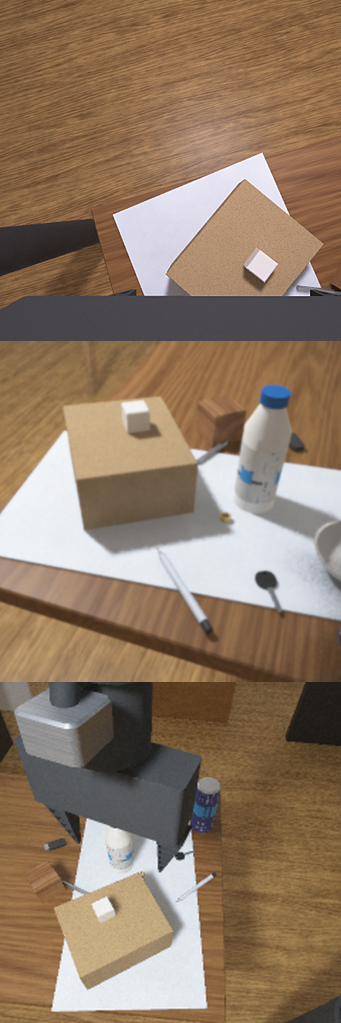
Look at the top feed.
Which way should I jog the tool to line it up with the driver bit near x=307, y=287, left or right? Pretty sure it's right.
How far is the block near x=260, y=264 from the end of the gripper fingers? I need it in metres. It measures 0.213 m.
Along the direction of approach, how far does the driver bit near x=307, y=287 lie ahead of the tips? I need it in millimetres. Approx. 295 mm.
